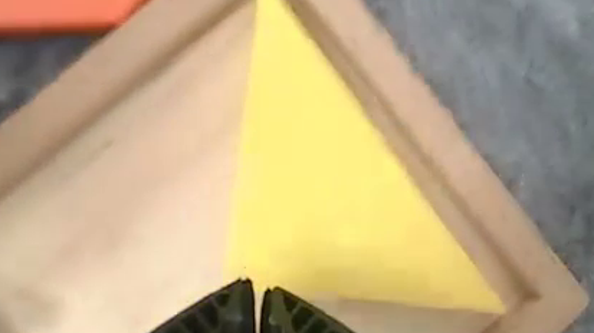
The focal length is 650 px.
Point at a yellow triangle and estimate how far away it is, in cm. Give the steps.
Pixel: (328, 185)
Endpoints: (226, 258), (386, 144)
Apparent size = √((386 − 226)² + (258 − 144)²) = 196 px
True size ≈ 4.7 cm
Depth = focal length × true size / apparent size = 650 × 4.7 / 196 = 15.6 cm
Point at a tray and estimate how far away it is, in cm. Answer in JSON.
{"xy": [403, 114], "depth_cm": 15.3}
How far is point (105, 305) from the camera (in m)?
0.152
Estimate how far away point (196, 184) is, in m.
0.154
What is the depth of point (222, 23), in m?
0.153
